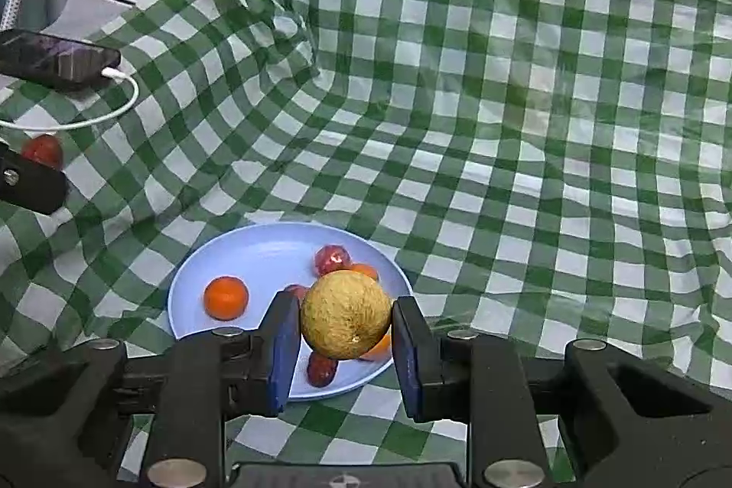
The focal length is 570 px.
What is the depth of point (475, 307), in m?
0.479
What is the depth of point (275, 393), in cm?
9.3
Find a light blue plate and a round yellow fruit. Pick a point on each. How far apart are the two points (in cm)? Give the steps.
Light blue plate: pixel (273, 257), depth ≈ 52.3 cm
Round yellow fruit: pixel (345, 309), depth ≈ 13.4 cm
Difference across the image ≈ 8.0 cm
Depth difference = 52.3 - 13.4 = 38.9 cm
Total distance = √(difference across the image² + depth difference²) = √(8.0² + 38.9²) = 39.7 cm
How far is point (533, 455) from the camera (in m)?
0.061
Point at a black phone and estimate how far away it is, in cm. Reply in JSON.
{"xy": [60, 63], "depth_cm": 48.2}
